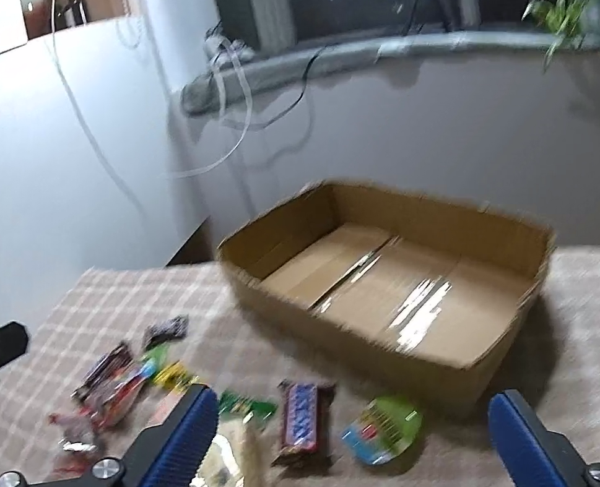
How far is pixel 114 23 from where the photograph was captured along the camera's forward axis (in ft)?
1.939

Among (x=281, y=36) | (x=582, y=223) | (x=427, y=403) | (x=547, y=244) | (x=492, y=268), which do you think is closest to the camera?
(x=427, y=403)

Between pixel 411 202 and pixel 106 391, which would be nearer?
pixel 106 391

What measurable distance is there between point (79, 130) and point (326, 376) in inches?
22.32

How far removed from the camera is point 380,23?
48.39 inches

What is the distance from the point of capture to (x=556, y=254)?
318 mm

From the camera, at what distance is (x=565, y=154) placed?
0.581m

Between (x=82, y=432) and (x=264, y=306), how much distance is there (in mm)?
185

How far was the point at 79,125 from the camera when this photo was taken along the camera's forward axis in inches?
21.62

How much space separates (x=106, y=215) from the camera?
0.614m

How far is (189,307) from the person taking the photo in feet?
1.282

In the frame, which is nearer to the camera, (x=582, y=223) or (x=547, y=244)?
(x=547, y=244)

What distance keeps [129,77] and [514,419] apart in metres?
0.792

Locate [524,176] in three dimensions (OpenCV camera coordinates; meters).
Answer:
(0.422, -0.140, 0.632)

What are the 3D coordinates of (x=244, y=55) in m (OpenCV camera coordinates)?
(-0.143, -0.451, 0.832)

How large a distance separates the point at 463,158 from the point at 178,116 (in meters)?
0.595

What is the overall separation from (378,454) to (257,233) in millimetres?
243

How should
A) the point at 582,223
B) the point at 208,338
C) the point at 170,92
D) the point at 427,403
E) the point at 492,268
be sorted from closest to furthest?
the point at 427,403 → the point at 492,268 → the point at 208,338 → the point at 582,223 → the point at 170,92

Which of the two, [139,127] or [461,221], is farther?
[139,127]

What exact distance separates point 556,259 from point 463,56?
0.427 m

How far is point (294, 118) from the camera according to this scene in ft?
2.371

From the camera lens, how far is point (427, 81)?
1.994 ft

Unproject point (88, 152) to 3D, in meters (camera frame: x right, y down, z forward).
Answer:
(-0.365, -0.163, 0.573)
